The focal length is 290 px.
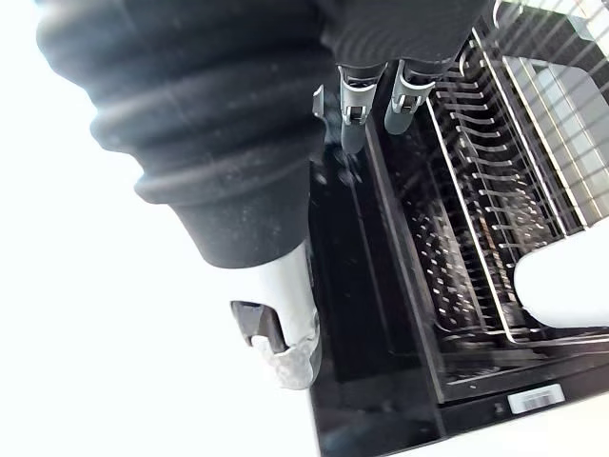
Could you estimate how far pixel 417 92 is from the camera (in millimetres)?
152

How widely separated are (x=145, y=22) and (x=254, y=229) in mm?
38

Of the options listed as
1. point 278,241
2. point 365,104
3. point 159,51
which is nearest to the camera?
point 159,51

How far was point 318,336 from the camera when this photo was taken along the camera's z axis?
87mm

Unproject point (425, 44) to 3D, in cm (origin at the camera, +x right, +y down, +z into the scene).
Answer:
(3.3, -4.9, 7.3)

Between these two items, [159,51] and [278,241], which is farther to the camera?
[278,241]

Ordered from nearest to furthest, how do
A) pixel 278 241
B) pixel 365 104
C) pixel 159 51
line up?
pixel 159 51 < pixel 278 241 < pixel 365 104

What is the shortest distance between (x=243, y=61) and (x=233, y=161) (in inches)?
0.63

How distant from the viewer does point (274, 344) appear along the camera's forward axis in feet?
0.26

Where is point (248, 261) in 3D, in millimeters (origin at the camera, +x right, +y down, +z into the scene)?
(-11, 5, 67)

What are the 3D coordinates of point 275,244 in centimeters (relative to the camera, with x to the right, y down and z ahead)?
(-0.5, 0.1, 6.7)

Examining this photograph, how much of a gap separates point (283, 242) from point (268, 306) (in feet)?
0.06

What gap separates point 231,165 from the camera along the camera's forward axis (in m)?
0.05

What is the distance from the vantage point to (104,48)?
4.3 cm

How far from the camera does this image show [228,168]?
0.177 feet

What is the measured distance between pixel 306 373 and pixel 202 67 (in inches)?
3.31

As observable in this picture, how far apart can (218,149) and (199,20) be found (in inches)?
0.73

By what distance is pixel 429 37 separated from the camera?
71 millimetres

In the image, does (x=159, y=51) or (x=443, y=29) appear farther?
(x=443, y=29)

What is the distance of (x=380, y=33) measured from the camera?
0.07 m

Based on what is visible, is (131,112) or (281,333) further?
(281,333)

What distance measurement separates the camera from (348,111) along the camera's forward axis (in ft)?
0.59
